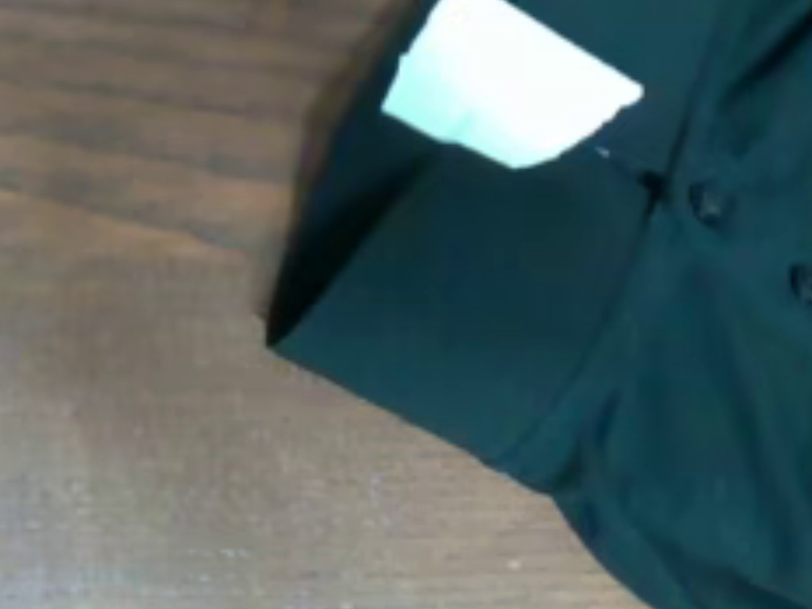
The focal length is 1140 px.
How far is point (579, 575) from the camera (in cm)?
31.2
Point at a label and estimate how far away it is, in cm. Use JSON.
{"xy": [512, 71], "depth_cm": 31.2}
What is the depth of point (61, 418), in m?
0.281
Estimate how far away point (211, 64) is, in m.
0.296
